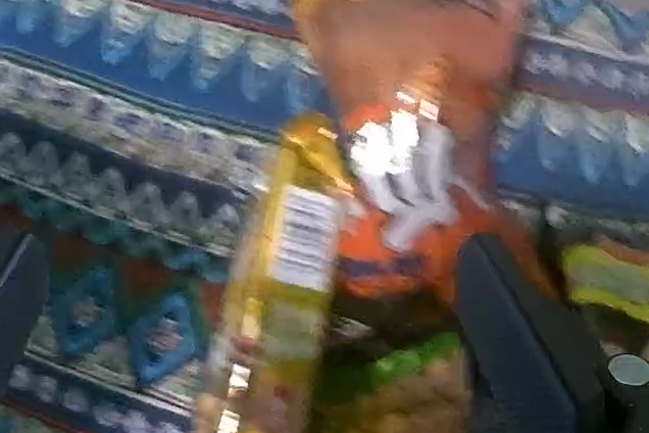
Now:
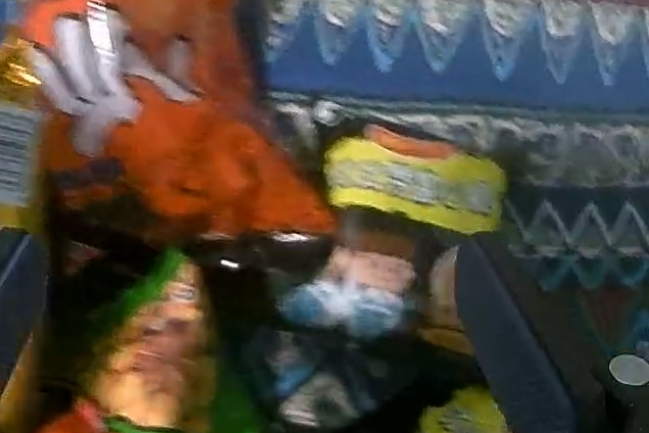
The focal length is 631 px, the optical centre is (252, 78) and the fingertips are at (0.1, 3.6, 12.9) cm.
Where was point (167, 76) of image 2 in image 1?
[469, 183]
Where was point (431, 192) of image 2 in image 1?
[641, 294]
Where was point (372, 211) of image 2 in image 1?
[603, 308]
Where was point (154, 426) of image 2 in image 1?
out of view
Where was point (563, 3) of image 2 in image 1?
out of view
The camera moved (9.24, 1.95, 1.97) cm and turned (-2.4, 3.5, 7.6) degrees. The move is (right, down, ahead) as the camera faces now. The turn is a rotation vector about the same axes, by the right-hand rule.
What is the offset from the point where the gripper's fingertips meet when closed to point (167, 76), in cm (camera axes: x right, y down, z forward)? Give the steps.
Match in image 1: (469, 183)
Lens distortion: small
With the camera's turn undone = (469, 183) rotated by (2.4, -3.5, -7.6) degrees = (436, 128)
Shift in x = 436 - 167 = 269 px
Pixels from centre = 436 - 252 = 184 px
Depth = (focal length * move right - pixels from centre * move ahead) / shift = (631 * 9.24 - 184 * 1.97) / 269 = (5830.44 - 362.48) / 269 = 5467.96 / 269 = 20.3 cm
Right of the camera = (x - centre x) * depth / focal length = (167 - 252) * 20.3 / 631 = -2.7 cm
Down from the camera = (y - centre y) * depth / focal length = (76 - 78) * 20.3 / 631 = -0.1 cm
Offset = (right, down, depth) - fingertips = (-2.7, -0.1, 20.3) - (0.1, 3.6, 12.9) = (-2.8, -3.7, 7.4) cm
Between the fingers? no
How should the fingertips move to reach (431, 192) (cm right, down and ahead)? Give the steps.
Match in image 1: (641, 294)
Lens distortion: too large to triangulate
Estimated depth: about 19.5 cm
Right of the camera: about 5.7 cm
Down from the camera: about 3.7 cm
Offset = (right, down, depth) - fingertips = (5.7, 3.7, 19.5) - (0.1, 3.6, 12.9) = (5.6, 0.1, 6.6) cm
Between the fingers? no
